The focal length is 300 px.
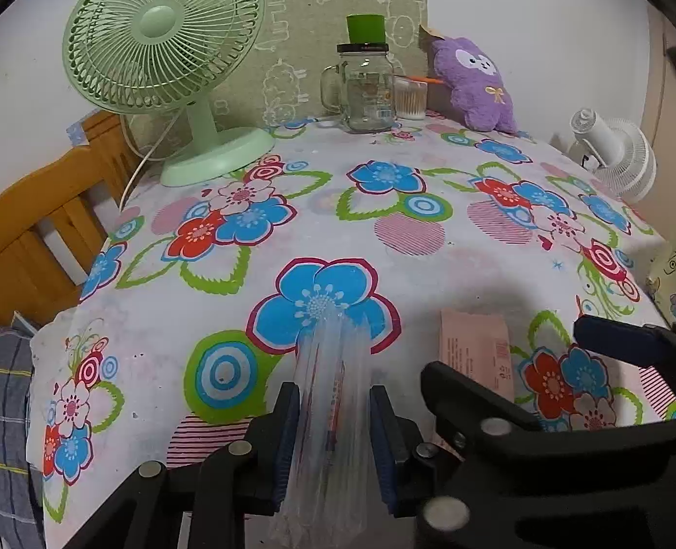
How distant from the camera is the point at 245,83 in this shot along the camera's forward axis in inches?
16.74

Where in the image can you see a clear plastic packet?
(332, 413)

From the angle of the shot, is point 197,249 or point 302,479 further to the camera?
point 197,249

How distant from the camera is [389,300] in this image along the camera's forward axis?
0.177 meters

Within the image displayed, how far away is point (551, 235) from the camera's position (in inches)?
8.70

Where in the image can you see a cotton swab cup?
[410,99]

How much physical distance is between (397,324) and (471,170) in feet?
0.798

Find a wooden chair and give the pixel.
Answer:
(35, 238)

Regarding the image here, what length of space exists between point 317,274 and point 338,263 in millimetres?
17

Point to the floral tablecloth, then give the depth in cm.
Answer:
[425,287], 18.3 cm

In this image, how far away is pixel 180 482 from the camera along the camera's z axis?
5.7 centimetres

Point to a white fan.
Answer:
(620, 155)

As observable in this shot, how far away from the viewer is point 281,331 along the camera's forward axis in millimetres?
166

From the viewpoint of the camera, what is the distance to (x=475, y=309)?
0.551ft

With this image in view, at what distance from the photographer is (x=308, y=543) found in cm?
8.5

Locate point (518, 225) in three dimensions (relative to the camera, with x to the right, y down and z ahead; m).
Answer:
(0.159, -0.049, 0.231)

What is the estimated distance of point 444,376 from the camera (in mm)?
90

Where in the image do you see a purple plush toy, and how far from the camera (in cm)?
(478, 87), 40.6 cm

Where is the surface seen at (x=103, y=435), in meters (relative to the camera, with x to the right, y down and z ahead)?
(-0.139, 0.089, 0.117)

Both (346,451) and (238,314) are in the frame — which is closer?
(346,451)

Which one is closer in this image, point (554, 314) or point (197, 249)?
point (554, 314)

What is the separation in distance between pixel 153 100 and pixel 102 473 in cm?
33.0

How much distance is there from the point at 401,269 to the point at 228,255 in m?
0.129
